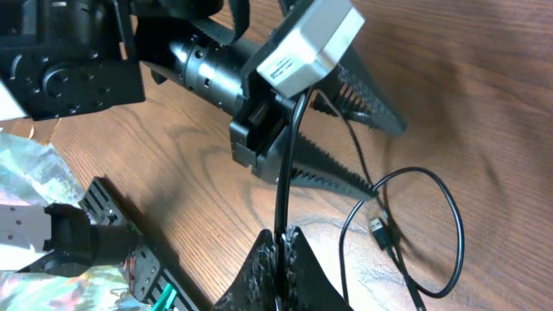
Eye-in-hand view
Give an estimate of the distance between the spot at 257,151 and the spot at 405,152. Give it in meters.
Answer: 0.200 m
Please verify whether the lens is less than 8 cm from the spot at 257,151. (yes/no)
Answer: No
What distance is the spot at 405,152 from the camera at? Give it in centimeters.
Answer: 31.0 cm
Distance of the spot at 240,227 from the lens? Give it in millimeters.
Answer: 396 mm
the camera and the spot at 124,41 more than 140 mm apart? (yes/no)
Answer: Yes
